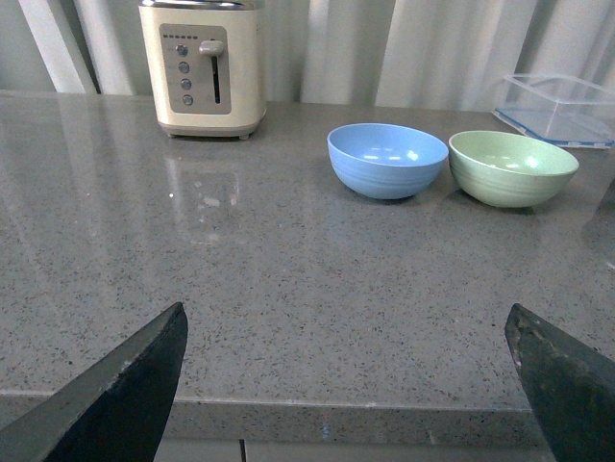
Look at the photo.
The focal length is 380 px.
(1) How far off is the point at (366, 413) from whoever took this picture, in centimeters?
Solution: about 22.2 cm
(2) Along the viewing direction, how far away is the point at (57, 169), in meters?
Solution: about 0.467 m
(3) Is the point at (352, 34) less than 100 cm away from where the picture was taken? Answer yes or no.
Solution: yes
